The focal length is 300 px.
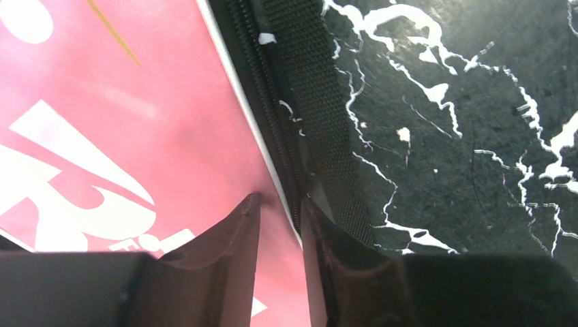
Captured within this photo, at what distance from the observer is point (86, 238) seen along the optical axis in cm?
17.5

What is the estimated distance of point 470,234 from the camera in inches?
6.26

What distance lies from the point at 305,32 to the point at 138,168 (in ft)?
0.33

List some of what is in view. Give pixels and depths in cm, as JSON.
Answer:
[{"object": "pink bag", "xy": [102, 136], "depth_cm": 13.6}]

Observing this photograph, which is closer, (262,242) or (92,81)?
(92,81)

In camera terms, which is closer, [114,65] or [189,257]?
[189,257]

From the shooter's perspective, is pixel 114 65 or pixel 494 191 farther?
pixel 494 191

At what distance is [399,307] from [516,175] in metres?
0.14

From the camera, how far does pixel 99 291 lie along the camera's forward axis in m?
0.03

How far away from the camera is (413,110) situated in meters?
0.12

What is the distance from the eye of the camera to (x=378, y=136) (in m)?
0.13

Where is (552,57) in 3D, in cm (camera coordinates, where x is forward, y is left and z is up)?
(10.5, -9.7, 3.9)

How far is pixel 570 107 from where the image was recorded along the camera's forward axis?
115 mm

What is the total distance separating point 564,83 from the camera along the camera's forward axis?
11.0cm

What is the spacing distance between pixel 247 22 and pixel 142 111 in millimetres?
59

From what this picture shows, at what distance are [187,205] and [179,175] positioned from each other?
0.02 m

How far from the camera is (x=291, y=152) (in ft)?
0.45

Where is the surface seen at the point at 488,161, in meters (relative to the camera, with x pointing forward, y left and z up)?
(0.132, -0.093, 0.002)
